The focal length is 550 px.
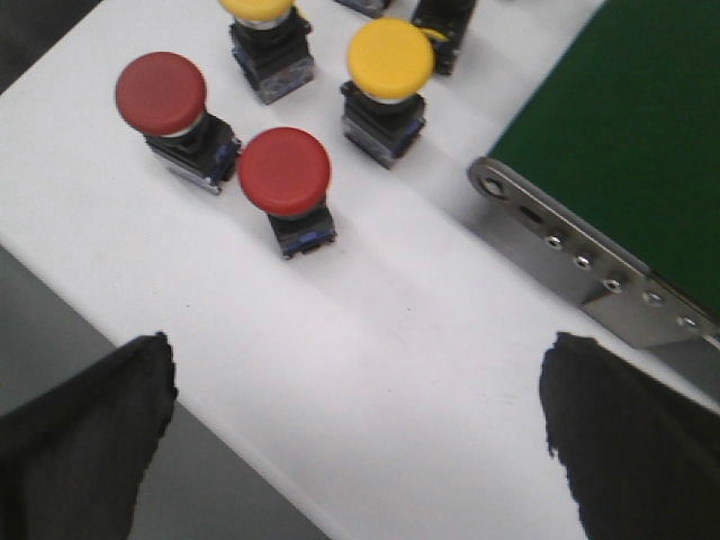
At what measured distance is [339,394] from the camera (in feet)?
0.889

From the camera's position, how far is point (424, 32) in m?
0.284

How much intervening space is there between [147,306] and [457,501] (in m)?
0.178

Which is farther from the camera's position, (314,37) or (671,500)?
(314,37)

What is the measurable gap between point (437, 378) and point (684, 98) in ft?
0.552

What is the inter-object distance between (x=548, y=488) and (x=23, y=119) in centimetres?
33.4

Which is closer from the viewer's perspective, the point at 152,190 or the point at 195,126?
the point at 195,126

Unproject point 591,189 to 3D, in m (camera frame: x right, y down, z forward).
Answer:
(0.095, -0.023, 0.229)

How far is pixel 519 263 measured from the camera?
290 millimetres

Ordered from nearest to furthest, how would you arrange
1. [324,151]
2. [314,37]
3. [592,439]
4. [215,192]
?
[592,439], [324,151], [215,192], [314,37]

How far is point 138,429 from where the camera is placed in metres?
0.092

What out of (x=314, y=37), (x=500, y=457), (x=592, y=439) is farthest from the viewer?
(x=314, y=37)

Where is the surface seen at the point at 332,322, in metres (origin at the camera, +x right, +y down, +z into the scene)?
(-0.015, 0.039, 0.280)

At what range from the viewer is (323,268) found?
11.34 inches

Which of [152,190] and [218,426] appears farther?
[152,190]

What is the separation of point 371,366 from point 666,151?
164 mm

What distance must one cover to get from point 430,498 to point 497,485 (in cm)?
3.2

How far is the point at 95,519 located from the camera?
0.078m

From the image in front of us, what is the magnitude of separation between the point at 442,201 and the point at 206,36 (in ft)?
0.555

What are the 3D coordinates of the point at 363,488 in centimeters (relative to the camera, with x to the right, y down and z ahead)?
(0.1, 11.4, 26.0)

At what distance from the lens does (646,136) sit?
235 millimetres

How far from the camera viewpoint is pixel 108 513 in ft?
0.269

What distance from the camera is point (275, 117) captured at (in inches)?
12.26
